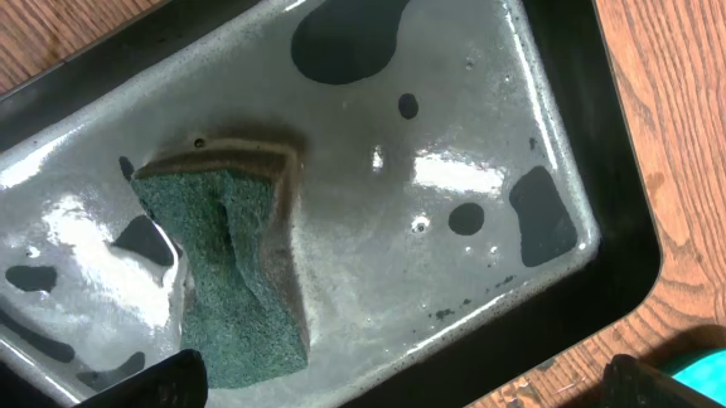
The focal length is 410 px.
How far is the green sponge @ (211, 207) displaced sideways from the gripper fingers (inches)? 2.5in to the left
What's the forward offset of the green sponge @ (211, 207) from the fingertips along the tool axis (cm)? Approximately 5.4cm
